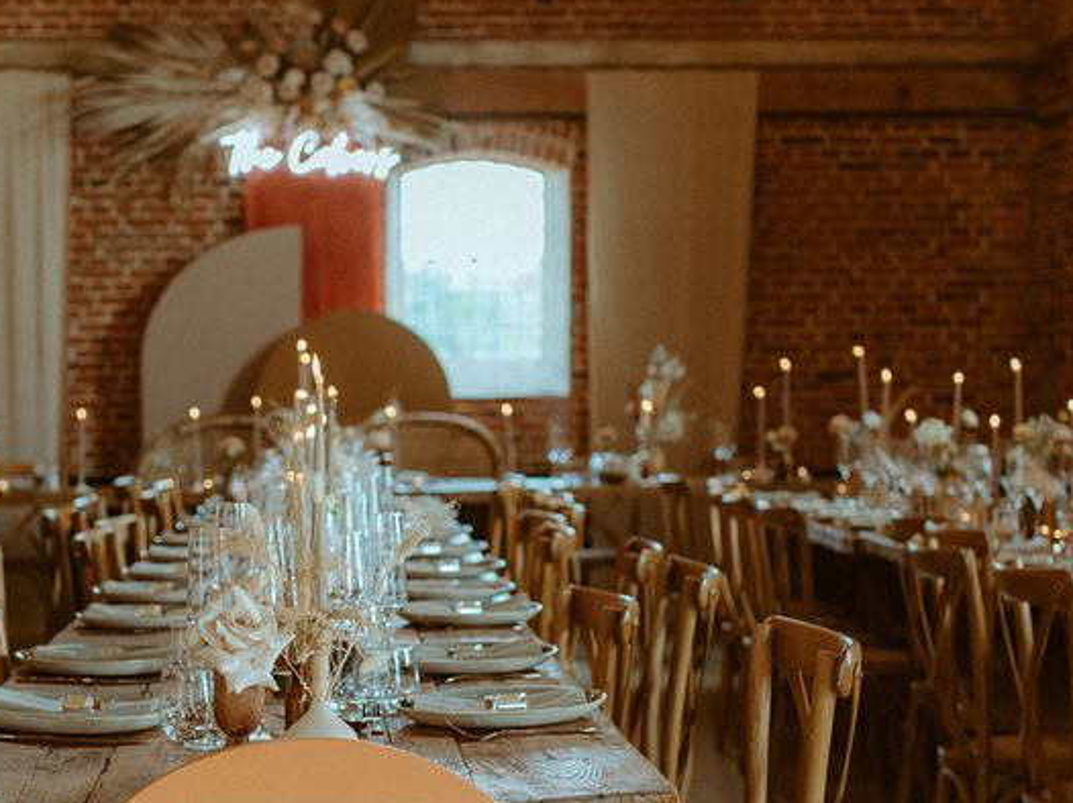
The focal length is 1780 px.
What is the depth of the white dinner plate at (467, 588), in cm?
476.6
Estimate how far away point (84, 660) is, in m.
3.467
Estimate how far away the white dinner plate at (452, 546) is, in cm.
599.6
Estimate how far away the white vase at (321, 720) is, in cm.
254.1
